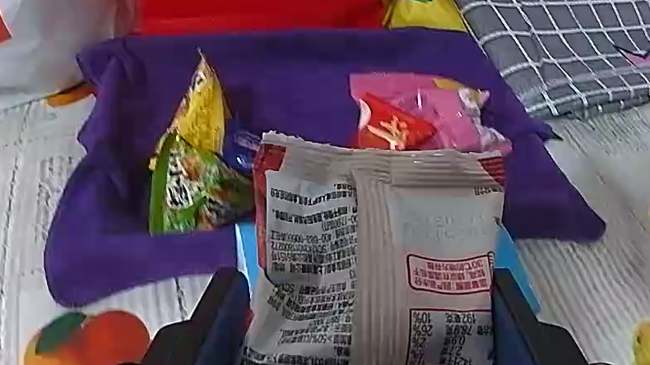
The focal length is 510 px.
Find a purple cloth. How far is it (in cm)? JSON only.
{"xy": [286, 81], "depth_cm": 43.3}
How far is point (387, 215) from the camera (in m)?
0.115
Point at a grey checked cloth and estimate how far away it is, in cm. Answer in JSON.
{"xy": [565, 11], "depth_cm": 53.2}
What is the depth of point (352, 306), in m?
0.100
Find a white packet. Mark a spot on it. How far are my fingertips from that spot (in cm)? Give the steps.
Where the fingertips would meet: pixel (359, 282), depth ≈ 13.1 cm
White packet: pixel (369, 341), depth ≈ 9.7 cm
Forward = object depth - fingertip depth = 9.7 - 13.1 = -3.4 cm
Right of the fingertips ≈ 0.2 cm
Down from the fingertips ≈ 0.4 cm
Straight-line distance = √(forward² + right² + down²) = √((-3.4)² + 0.2² + 0.4²) = 3.4 cm
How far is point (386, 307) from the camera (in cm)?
10.0
